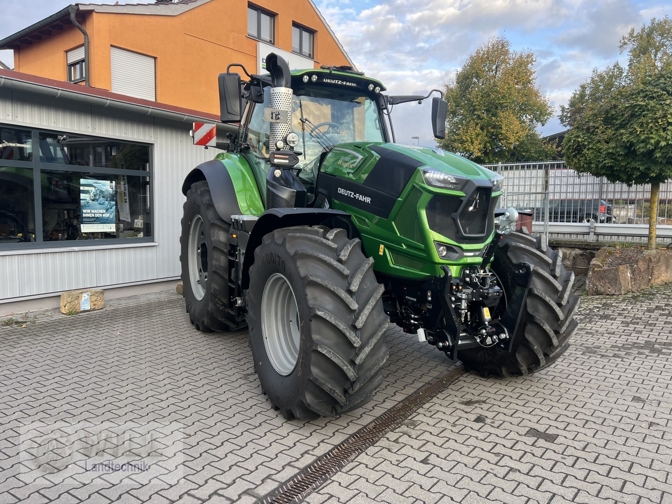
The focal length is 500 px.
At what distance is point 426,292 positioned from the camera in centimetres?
361

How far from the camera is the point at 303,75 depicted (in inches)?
179

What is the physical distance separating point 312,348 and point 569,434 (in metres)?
1.90

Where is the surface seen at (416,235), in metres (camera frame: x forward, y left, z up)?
(3.52, -0.56, 0.12)

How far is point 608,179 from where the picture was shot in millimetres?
8992

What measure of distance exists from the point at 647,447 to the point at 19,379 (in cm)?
493

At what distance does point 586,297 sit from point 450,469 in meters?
5.89

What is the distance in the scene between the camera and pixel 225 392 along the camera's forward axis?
4.15 m

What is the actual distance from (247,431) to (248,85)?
349 cm

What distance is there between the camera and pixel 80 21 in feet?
44.8

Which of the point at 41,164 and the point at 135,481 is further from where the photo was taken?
the point at 41,164

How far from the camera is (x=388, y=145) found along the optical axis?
12.7 ft

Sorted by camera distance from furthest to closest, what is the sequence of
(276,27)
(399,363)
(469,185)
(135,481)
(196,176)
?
(276,27), (196,176), (399,363), (469,185), (135,481)

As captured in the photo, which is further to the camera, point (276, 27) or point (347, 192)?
point (276, 27)

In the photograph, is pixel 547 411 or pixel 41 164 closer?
pixel 547 411

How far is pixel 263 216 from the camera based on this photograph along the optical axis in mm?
3928

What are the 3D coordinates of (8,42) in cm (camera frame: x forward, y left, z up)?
(1611, 1050, 673)

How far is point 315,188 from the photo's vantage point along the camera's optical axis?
442 centimetres

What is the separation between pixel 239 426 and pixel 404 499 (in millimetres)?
1336

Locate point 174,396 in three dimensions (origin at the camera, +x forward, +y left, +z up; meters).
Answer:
(4.05, 1.30, -1.17)

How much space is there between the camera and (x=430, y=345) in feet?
18.4

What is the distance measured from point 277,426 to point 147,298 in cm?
510

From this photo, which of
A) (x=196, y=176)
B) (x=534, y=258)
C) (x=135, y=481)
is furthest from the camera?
(x=196, y=176)
